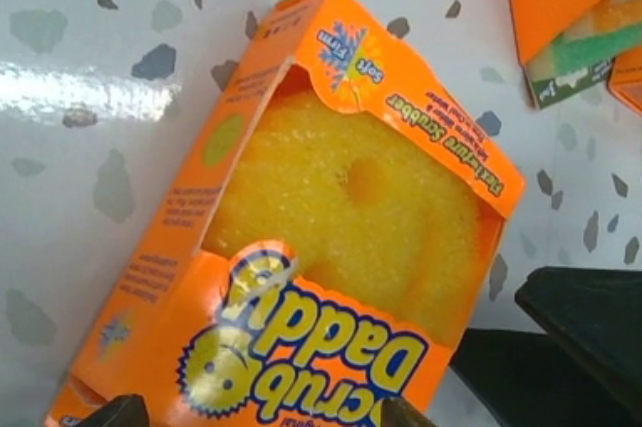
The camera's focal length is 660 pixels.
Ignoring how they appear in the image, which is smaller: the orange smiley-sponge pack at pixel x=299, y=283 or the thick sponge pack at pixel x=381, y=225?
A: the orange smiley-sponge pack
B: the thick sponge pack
B: the thick sponge pack
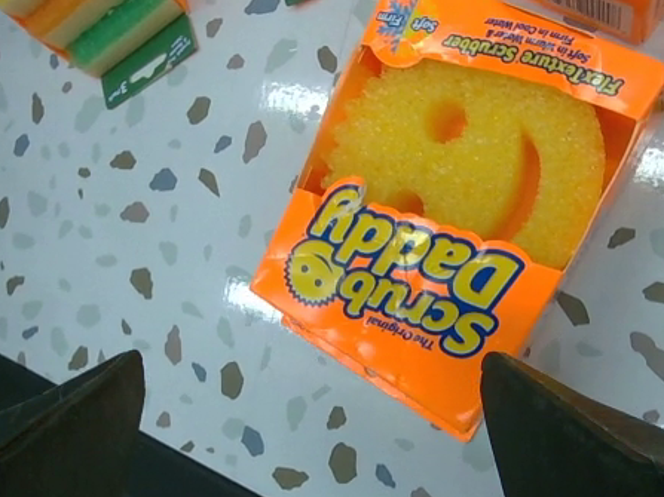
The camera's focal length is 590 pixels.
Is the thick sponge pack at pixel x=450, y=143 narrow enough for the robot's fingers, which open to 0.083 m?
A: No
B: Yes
B: Yes
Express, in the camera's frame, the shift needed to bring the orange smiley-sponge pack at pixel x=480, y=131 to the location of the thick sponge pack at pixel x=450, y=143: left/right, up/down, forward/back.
left 0.009 m, down 0.003 m, forward 0.005 m
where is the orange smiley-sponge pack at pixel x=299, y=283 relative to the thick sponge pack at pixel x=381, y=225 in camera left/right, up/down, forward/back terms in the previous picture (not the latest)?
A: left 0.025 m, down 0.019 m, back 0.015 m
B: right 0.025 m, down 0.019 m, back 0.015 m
A: left 0.025 m, down 0.019 m, back 0.015 m
